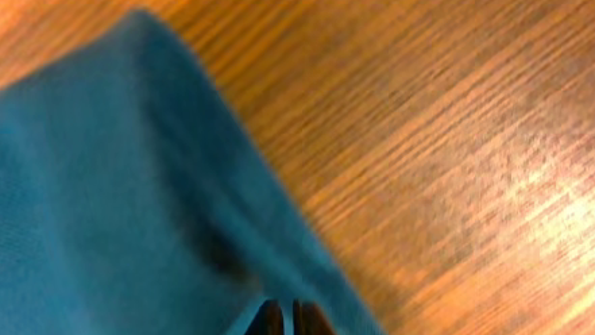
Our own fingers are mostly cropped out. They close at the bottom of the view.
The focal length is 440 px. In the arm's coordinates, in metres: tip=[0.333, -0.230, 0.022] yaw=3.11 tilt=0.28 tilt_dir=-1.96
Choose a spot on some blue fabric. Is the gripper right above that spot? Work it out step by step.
Blue fabric: at (91, 234)
Going straight down, the gripper lands at: (286, 259)
Gap right in the image ≈ -0.055 m
Gap up in the image ≈ 0.008 m
Image right, in the arm's axes = (cos(yaw), sin(yaw)) = (cos(3.11), sin(3.11)) = (-1.000, 0.032)
Image up, in the arm's axes = (-sin(yaw), cos(yaw)) = (-0.032, -1.000)
Move = gap right × image right + gap up × image up = -0.055 × (-1.000, 0.032) + 0.008 × (-0.032, -1.000) = (0.055, -0.010) m
New position = tip + move = (0.333, -0.230) + (0.055, -0.010) = (0.388, -0.240) m
Distance to move = √(0.055² + (-0.010)²) = 0.056 m
Lined up (within 0.02 m)? 0.056 ≥ 0.02, so no
